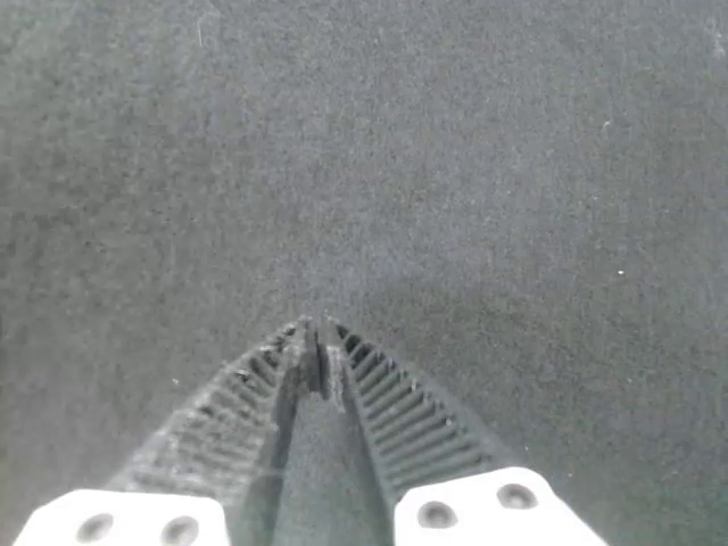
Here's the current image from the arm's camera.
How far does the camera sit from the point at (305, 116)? 158 mm
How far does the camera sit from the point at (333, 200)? 156 mm
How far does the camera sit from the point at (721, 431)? 154 mm
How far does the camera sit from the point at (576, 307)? 156 mm
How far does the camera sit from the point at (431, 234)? 156 mm
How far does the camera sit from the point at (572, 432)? 152 mm
